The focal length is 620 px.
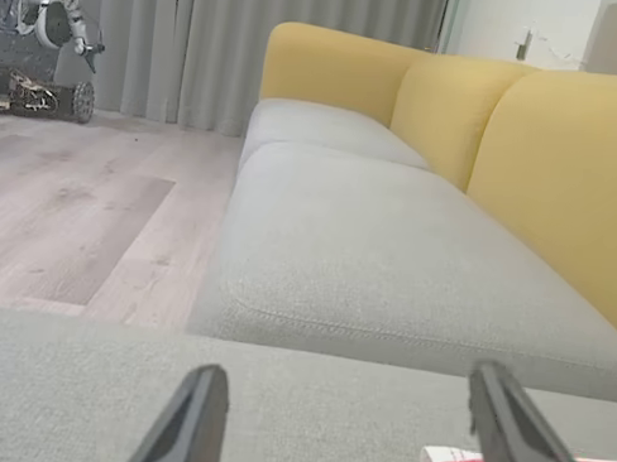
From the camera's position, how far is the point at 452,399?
0.461 m

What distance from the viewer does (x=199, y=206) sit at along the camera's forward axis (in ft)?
7.221

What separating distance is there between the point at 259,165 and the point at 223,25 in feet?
8.275

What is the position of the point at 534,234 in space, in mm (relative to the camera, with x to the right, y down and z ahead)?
(454, 6, 1235)

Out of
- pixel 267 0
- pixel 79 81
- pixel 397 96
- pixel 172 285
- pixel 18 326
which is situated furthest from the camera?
pixel 267 0

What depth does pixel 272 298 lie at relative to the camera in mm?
682

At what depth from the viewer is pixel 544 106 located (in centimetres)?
135.0

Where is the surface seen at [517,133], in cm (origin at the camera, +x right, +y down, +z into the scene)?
(48.5, -22.5, 145.6)

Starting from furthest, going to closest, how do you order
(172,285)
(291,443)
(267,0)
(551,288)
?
(267,0) → (172,285) → (551,288) → (291,443)

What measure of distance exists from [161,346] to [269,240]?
1.202 feet

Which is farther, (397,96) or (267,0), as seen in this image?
(267,0)

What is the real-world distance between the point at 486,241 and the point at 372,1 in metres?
2.941

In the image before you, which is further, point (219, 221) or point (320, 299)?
point (219, 221)

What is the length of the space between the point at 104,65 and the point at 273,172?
278.2cm

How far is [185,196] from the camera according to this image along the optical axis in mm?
2296

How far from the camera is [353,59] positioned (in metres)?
2.900

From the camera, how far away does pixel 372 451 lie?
365 mm

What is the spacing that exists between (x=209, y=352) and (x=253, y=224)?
17.78 inches

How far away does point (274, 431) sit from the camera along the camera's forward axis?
14.65 inches

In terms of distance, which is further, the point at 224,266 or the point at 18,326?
the point at 224,266

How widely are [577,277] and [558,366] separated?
0.383 meters

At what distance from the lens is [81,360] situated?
1.418 feet

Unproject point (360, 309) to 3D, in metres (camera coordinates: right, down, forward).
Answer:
(0.059, 0.088, 0.686)
